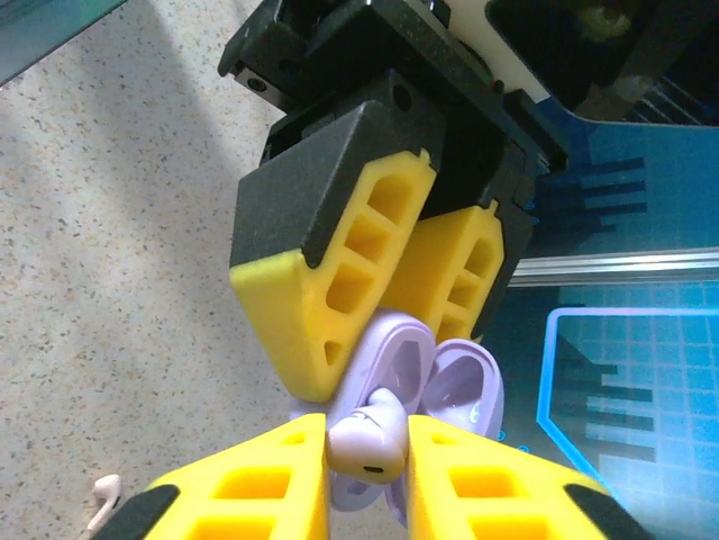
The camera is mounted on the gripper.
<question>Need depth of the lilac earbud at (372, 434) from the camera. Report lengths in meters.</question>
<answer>0.083 m</answer>
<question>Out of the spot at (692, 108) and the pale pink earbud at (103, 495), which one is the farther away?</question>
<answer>The pale pink earbud at (103, 495)</answer>
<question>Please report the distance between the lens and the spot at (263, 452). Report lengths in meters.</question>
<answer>0.073 m</answer>
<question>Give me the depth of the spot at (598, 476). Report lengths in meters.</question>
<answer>0.607 m</answer>
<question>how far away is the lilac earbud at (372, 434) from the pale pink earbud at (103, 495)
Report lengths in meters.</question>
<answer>0.274 m</answer>
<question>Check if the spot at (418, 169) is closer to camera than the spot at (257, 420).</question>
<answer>Yep</answer>
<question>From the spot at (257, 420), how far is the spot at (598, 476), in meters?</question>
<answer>0.498 m</answer>
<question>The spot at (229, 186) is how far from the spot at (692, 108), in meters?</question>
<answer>0.344 m</answer>
